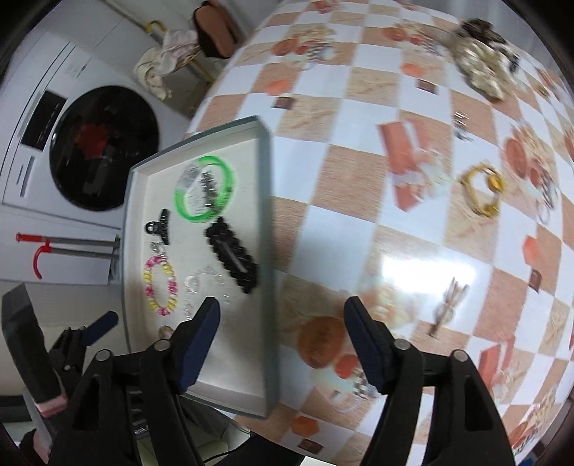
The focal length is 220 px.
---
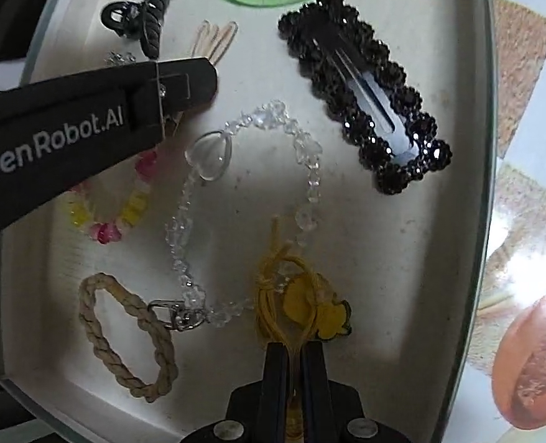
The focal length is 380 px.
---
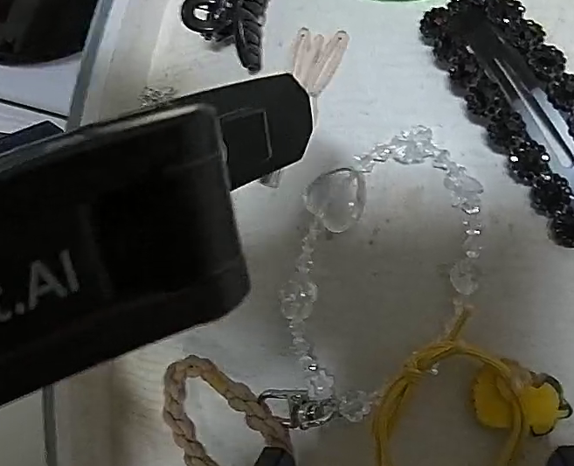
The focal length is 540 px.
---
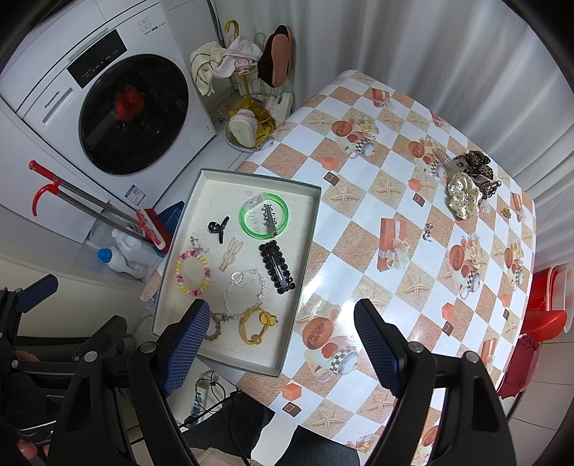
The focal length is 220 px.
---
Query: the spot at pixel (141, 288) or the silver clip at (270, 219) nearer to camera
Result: It's the silver clip at (270, 219).
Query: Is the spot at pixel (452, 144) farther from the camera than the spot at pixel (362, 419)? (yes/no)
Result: yes
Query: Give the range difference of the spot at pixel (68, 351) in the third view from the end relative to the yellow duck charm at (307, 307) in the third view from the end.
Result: The spot at pixel (68, 351) in the third view from the end sits 0.054 m further back.
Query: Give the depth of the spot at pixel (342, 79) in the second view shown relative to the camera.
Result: Estimated at 0.124 m.
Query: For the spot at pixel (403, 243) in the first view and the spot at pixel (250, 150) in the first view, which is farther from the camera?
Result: The spot at pixel (250, 150) in the first view lies farther out.
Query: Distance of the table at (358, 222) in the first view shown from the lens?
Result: Looks like 0.185 m.
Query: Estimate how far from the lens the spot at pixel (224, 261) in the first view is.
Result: Around 0.215 m.
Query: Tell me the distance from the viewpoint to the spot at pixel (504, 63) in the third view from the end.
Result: Close to 0.114 m.
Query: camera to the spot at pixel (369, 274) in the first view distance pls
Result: Somewhere near 0.177 m.
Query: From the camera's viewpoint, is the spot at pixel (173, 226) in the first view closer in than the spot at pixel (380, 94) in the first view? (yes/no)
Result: no
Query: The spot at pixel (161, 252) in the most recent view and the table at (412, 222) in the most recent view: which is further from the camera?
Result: I think the spot at pixel (161, 252) in the most recent view.
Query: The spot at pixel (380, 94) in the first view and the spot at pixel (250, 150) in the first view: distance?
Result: Roughly 0.163 m.
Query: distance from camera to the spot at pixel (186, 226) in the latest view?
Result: Looks like 0.352 m.
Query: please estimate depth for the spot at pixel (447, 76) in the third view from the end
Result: It's about 0.118 m away.
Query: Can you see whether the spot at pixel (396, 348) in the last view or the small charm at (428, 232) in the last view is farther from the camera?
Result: The small charm at (428, 232) in the last view.
